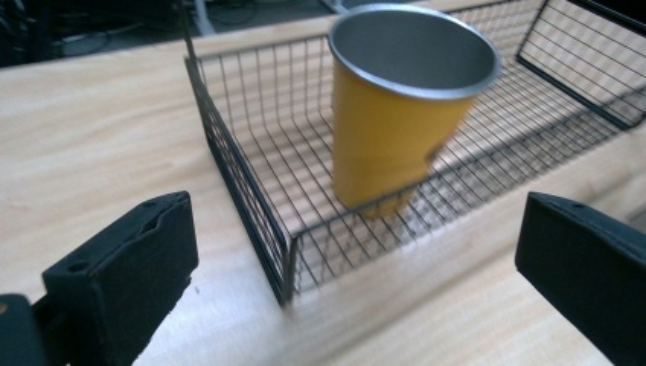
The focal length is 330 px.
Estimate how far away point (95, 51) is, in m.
1.405
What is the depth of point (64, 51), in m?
1.386
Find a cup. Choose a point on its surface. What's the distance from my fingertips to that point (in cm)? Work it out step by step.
Where the fingertips would meet: pixel (351, 205), depth ≈ 11.4 cm
Cup: pixel (407, 107), depth ≈ 14.4 cm
Ahead = object depth - fingertip depth = 14.4 - 11.4 = 3.0 cm
Right of the fingertips ≈ 2.7 cm
Down from the fingertips ≈ -4.1 cm
Straight-line distance = √(ahead² + right² + down²) = √(3.0² + 2.7² + (-4.1)²) = 5.8 cm
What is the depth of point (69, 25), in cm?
150.5
